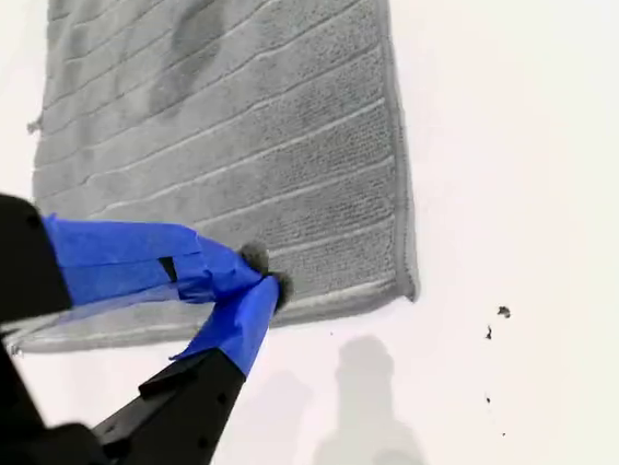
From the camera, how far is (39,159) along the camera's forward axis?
39.8 cm

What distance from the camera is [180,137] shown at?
0.28 m

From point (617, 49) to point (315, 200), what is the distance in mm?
118

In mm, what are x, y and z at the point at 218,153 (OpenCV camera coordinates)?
(-48, -41, 259)

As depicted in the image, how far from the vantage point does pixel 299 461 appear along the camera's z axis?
0.19 m

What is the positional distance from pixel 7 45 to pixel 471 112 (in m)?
0.53

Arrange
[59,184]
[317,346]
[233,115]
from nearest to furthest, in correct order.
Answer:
[317,346] < [233,115] < [59,184]

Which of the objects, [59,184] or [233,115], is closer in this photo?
[233,115]

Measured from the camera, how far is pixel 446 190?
18.1cm

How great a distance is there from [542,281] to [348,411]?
81 millimetres

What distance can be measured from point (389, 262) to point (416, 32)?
3.88 inches

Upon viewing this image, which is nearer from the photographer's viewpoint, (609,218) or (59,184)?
(609,218)

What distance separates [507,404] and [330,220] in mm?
92

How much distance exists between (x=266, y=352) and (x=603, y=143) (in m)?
0.14

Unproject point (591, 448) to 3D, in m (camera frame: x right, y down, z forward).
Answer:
(0.079, 0.061, 0.139)

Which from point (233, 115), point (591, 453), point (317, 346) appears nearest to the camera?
point (591, 453)

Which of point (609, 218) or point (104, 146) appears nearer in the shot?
point (609, 218)

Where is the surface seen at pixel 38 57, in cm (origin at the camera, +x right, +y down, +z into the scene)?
(-25.0, -16.2, 45.8)

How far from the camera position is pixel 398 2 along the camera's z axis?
216 mm

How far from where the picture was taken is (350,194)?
20.0cm

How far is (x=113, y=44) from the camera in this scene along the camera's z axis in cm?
37.1

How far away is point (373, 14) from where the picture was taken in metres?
0.22

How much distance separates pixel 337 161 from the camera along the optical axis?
0.689 ft
